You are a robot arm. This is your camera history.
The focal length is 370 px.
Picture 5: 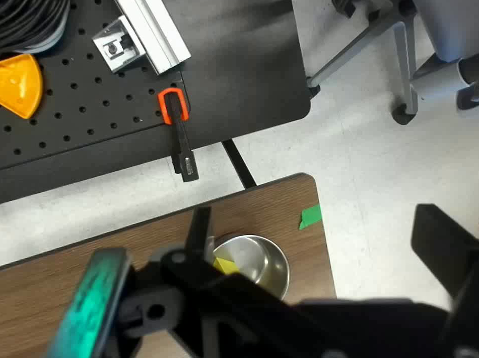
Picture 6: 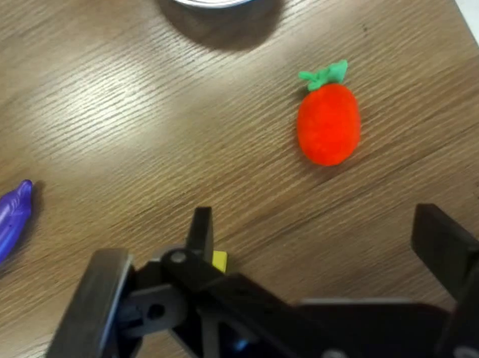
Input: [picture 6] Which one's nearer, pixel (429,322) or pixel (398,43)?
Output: pixel (429,322)
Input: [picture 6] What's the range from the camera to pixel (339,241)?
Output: about 0.291 m
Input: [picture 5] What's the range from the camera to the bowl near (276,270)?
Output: about 0.503 m
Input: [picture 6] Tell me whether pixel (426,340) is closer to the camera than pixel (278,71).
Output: yes
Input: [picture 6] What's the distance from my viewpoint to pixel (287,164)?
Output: about 0.287 m
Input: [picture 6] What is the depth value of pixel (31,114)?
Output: about 0.291 m
